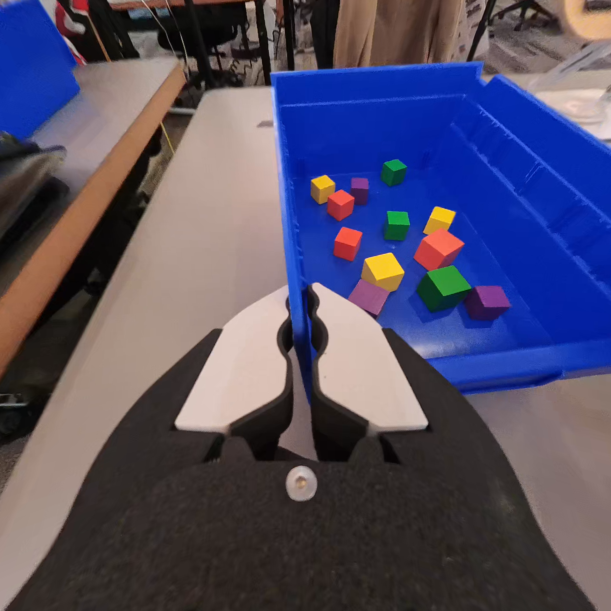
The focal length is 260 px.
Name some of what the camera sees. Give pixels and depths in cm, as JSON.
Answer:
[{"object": "light grey table", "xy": [205, 231], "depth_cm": 29.5}, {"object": "blue plastic box", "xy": [370, 82], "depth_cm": 25.4}]

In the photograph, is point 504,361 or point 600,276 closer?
point 504,361

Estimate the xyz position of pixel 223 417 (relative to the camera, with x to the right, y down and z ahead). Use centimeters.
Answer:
(-2.1, 2.8, 6.5)

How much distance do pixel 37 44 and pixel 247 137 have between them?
288 millimetres

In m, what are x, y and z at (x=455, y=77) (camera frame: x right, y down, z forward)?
(0.149, -0.227, 0.255)

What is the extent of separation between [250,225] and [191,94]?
280.9cm

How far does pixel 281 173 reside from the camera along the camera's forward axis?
0.502ft

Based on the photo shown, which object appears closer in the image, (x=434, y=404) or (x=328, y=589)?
(x=328, y=589)

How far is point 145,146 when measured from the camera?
15.85 inches

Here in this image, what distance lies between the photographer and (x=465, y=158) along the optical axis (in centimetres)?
27.1

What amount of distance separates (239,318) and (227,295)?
15.4 centimetres

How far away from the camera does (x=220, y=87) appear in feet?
7.469

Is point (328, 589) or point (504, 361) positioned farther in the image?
point (504, 361)

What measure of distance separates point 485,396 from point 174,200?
38.9cm

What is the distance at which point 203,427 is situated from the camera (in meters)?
0.062

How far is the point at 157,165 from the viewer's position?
4.754 ft

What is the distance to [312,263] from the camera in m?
0.248

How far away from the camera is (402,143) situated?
0.990 feet
